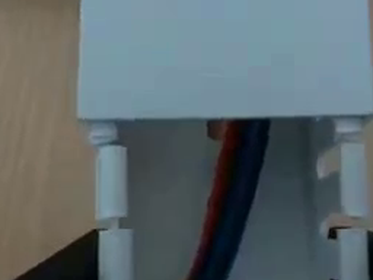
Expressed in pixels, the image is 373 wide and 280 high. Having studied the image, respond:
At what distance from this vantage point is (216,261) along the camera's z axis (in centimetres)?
10.5

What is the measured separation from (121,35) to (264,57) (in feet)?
0.085

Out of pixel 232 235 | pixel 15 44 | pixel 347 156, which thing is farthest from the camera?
pixel 15 44

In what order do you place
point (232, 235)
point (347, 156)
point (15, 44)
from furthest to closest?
point (15, 44)
point (232, 235)
point (347, 156)

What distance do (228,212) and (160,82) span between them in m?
0.034

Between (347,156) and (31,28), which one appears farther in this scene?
(31,28)

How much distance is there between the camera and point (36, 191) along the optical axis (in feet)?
0.405

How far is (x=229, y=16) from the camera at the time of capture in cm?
8.7

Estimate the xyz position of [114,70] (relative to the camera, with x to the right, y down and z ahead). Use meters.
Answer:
(-0.013, -0.012, 0.085)

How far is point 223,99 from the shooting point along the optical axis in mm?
85

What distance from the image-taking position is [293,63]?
0.085 metres

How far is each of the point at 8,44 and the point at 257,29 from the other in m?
0.078

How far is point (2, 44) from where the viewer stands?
0.133 metres

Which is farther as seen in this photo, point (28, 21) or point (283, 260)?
point (28, 21)

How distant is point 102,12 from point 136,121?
2.1 centimetres

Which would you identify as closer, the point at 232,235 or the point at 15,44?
the point at 232,235

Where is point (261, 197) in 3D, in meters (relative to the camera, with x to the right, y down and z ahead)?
(0.018, 0.014, 0.112)

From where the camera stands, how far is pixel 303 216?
11.1 centimetres

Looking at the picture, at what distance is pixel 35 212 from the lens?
4.81 inches

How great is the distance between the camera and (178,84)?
86 millimetres

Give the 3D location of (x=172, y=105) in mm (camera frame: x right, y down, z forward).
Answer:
(-3, -6, 85)

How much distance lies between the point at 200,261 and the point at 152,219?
0.049 feet
